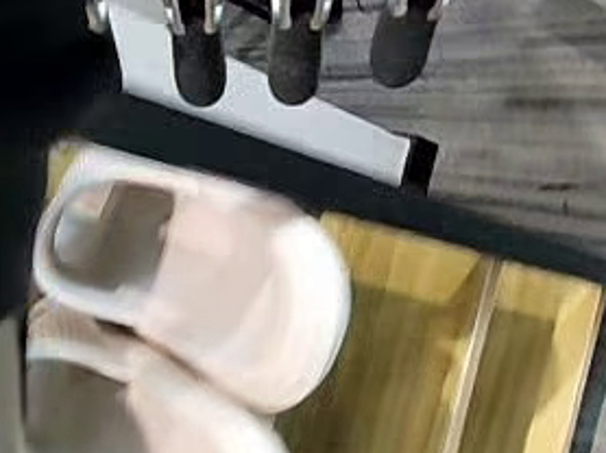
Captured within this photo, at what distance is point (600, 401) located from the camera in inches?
27.32

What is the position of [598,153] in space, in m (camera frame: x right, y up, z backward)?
(0.281, 0.071, -0.739)

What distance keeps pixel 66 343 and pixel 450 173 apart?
0.571 metres

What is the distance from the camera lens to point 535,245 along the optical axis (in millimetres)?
465

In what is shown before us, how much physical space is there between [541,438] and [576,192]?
0.256 m

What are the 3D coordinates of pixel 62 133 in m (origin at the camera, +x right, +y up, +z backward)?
(-0.022, 0.009, -0.061)

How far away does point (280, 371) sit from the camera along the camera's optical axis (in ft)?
1.020

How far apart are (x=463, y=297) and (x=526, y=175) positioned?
0.338 m

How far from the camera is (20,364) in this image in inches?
2.90

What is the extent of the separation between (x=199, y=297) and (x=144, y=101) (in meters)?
0.129

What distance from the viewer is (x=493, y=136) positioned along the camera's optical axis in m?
0.815

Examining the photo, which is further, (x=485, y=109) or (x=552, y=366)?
(x=485, y=109)

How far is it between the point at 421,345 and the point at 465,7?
519 mm

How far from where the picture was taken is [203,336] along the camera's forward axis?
1.132 ft

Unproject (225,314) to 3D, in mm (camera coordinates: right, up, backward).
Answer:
(-38, -44, -338)

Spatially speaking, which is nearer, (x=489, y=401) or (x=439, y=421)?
(x=439, y=421)

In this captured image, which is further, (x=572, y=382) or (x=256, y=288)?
(x=572, y=382)

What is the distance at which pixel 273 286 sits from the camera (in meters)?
0.322

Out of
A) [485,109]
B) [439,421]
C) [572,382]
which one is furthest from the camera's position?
[485,109]

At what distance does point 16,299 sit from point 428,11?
0.128m

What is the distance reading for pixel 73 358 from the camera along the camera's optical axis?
1.230 ft

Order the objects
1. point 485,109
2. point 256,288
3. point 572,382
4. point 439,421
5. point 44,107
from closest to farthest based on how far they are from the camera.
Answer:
point 44,107
point 256,288
point 439,421
point 572,382
point 485,109

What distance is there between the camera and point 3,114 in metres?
0.053
